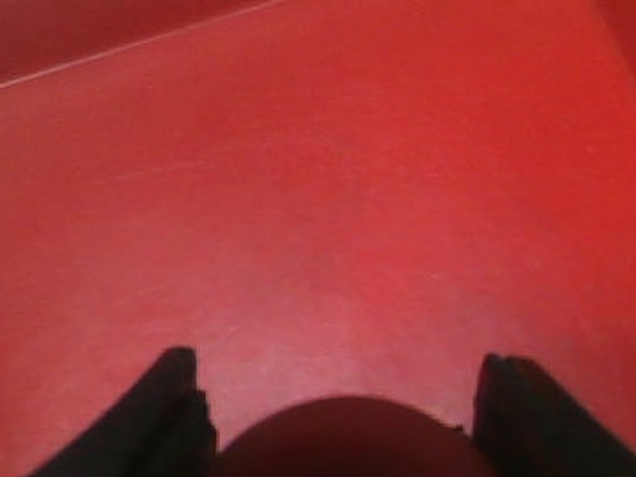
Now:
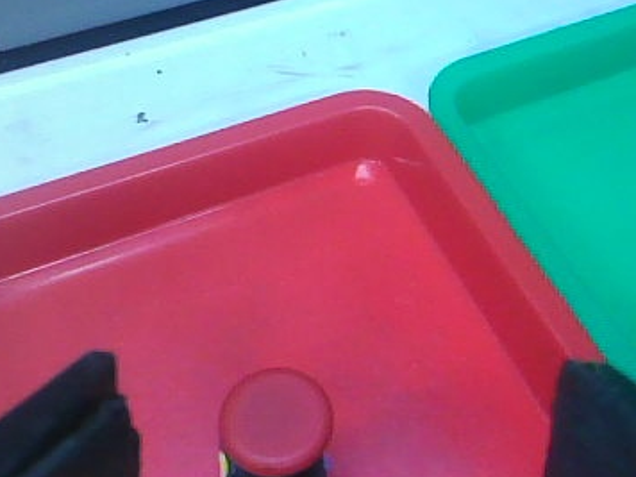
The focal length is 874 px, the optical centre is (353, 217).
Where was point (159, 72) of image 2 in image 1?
out of view
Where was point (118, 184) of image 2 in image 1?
out of view
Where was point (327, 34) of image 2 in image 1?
out of view
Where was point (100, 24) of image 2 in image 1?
out of view
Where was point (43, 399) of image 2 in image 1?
on the gripper
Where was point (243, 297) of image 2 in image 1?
[323, 154]
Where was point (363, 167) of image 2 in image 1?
out of view
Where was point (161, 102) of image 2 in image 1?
out of view
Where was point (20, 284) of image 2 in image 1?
out of view
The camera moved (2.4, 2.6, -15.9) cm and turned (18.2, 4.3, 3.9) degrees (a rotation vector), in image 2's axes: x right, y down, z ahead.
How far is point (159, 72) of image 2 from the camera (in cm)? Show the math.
Same point in image 1: out of view, so can't triangulate
Depth ≈ 49.6 cm
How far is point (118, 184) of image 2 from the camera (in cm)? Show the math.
Same point in image 1: out of view, so can't triangulate
Depth ≈ 40.5 cm
